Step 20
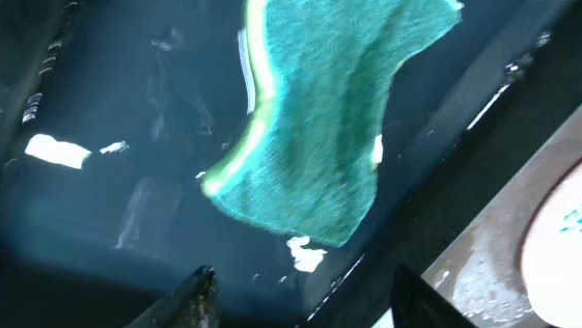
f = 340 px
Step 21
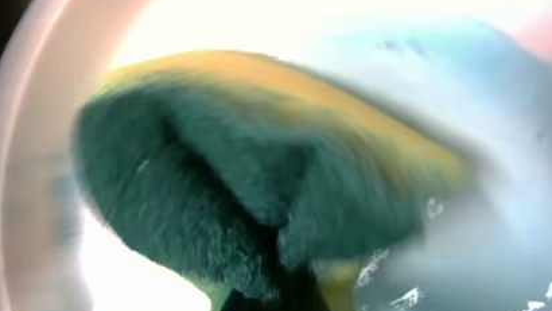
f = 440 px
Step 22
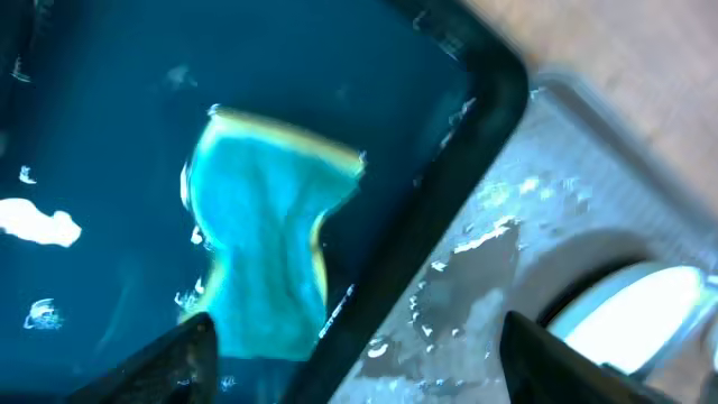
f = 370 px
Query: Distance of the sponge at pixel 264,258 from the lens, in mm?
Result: 164 millimeters
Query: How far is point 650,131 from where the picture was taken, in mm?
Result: 257 millimeters
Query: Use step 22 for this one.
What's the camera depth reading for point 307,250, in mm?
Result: 168 millimeters
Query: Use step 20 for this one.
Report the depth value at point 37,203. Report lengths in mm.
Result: 150 millimeters
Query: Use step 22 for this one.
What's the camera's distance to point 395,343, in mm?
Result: 262 millimeters
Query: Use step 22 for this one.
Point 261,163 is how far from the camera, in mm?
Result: 145 millimeters
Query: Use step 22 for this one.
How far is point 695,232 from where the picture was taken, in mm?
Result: 325 millimeters
